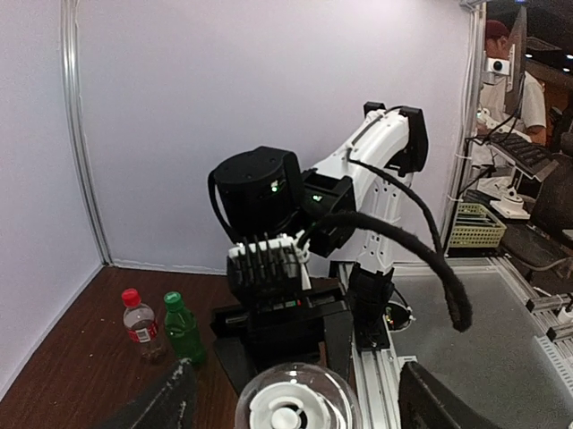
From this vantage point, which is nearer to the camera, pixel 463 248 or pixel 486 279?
pixel 486 279

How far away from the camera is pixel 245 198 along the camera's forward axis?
0.716ft

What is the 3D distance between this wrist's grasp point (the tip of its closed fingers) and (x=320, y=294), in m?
0.115

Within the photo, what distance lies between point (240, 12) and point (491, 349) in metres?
0.923

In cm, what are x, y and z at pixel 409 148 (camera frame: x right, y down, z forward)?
(18.1, -11.8, 44.1)

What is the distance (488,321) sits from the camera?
59.2 centimetres

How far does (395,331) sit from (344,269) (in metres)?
0.255

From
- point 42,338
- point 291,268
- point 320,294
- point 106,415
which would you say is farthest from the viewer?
point 42,338

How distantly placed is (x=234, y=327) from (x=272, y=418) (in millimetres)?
104

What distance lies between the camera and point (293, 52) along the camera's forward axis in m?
0.589

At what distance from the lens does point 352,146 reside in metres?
0.366

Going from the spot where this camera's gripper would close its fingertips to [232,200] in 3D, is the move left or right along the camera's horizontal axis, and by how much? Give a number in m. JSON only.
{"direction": "left", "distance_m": 0.048}

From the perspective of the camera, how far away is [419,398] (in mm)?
74

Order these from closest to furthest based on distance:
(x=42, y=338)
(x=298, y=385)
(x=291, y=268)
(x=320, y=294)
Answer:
(x=298, y=385), (x=291, y=268), (x=320, y=294), (x=42, y=338)

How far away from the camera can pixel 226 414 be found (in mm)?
423

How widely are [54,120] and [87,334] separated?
1.782ft

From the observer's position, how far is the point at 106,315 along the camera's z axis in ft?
1.985

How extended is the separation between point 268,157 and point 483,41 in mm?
661

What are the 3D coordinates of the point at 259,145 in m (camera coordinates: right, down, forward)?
(-0.082, -0.184, 0.684)

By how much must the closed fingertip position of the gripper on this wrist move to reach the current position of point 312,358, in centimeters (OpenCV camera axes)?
(1.3, 5.0, 12.0)

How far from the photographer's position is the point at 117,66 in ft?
1.966

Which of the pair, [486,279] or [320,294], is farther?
[486,279]

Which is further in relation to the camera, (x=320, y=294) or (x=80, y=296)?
(x=80, y=296)

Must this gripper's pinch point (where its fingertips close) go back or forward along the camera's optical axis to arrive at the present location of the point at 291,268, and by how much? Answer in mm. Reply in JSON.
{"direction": "forward", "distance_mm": 51}

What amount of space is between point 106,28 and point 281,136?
1.809 feet

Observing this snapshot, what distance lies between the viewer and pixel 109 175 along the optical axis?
72.7 centimetres

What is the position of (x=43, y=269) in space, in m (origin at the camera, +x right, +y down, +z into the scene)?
(-0.619, 0.113, 0.558)
